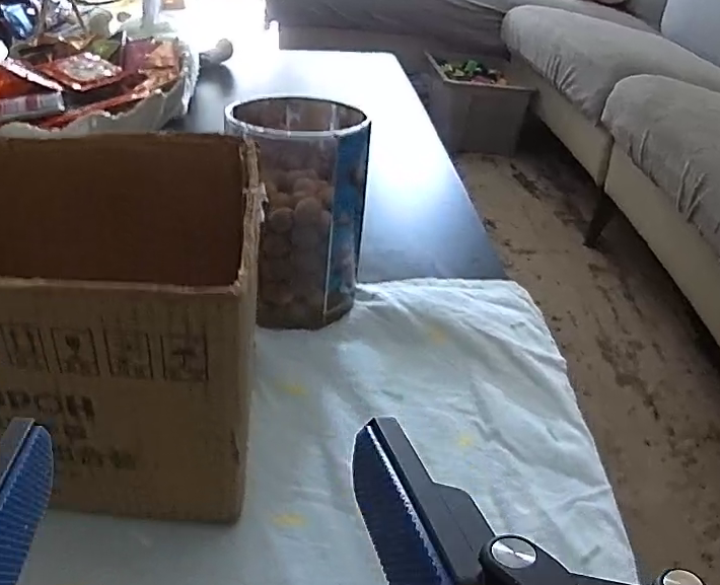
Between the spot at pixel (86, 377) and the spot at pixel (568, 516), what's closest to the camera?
the spot at pixel (86, 377)
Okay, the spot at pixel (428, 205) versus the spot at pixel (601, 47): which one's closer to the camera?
the spot at pixel (428, 205)
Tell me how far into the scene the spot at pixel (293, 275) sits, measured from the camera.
41.6 centimetres
